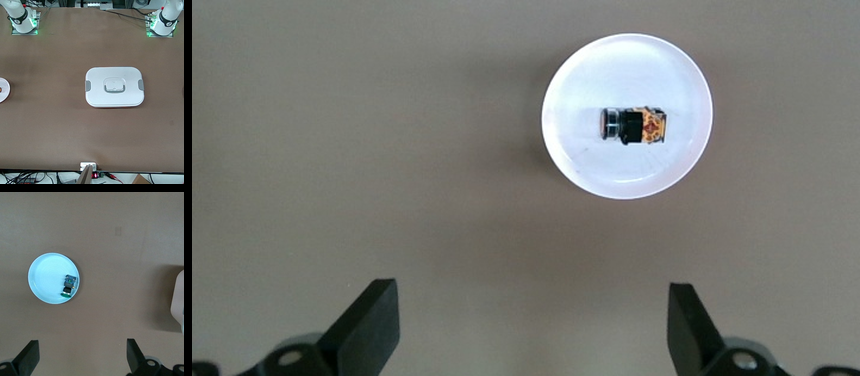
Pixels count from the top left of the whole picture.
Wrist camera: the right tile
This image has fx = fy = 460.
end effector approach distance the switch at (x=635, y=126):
32.8 cm
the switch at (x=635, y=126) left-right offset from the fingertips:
8.6 cm to the right
